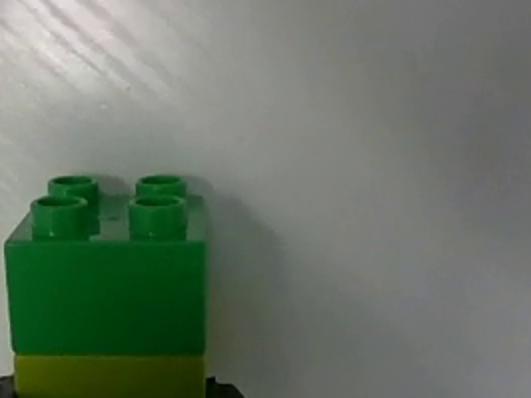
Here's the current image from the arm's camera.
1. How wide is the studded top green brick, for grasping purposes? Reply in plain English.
Roughly 1.2in.
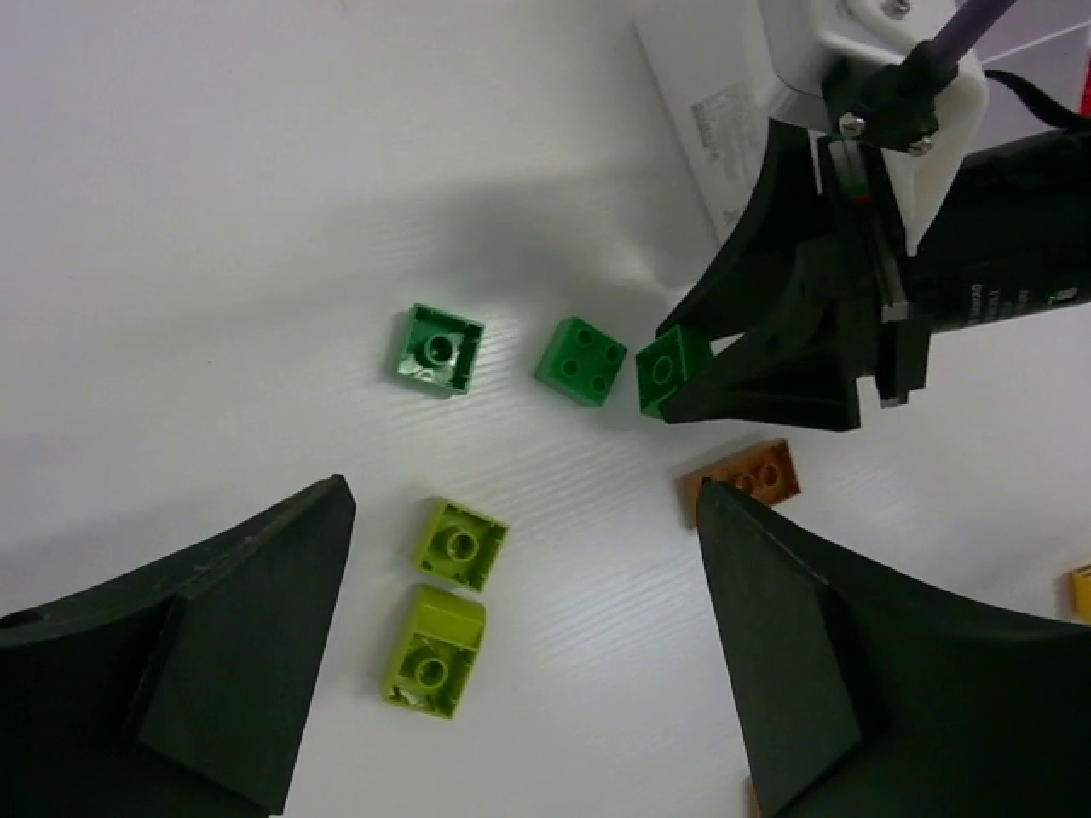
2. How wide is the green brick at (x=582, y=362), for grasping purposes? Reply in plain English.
Roughly 1.4in.
